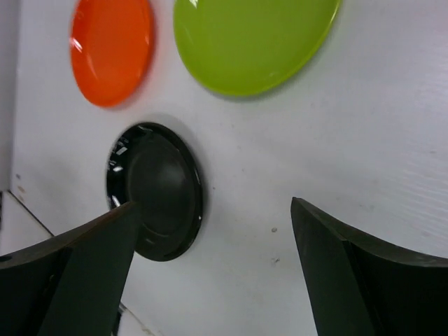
With pixel columns counted from the left edge, is the centre column minus the orange plate near [113, 31]'s column positive or negative? positive
To drop the orange plate near [113, 31] out of the shot soonest, which way should the camera pan, right or left? right
Suppose two copies of the black plate near [152, 171] slid sideways at the same speed in opposite directions. Which way, right or left, is the one that exits the photo last going? right
